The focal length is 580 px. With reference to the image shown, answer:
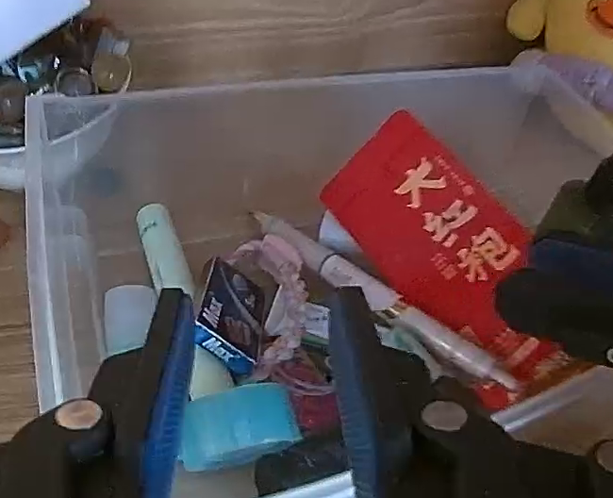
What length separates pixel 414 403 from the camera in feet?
0.291

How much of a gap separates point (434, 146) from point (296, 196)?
0.252 feet

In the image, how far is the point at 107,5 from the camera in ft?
0.924

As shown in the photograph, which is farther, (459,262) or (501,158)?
(501,158)

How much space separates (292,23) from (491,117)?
135 millimetres

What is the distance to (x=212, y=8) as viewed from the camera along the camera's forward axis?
1.014ft

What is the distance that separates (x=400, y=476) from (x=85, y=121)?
0.182 m

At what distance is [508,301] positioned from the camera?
0.490ft

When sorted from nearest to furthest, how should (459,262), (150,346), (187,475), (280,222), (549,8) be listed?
(150,346), (187,475), (459,262), (280,222), (549,8)

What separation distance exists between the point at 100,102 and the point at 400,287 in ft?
0.453

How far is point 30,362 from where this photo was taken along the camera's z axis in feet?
0.684

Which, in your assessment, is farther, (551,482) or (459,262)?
(459,262)

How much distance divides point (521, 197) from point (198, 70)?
0.675 ft

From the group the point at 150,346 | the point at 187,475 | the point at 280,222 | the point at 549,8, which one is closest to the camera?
the point at 150,346

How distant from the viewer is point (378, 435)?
0.082m

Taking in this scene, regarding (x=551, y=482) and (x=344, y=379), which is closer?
(x=551, y=482)

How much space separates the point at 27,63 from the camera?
22.7cm

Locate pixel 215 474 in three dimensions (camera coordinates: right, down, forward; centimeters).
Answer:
(-3.1, 8.1, 19.5)

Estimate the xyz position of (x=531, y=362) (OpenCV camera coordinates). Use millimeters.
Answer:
(82, 43, 199)

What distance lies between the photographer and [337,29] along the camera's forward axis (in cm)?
35.2

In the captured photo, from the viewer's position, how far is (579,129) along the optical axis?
26.7cm

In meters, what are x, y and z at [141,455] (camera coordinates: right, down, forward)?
(-0.023, 0.030, 0.078)

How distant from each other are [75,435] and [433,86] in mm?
227
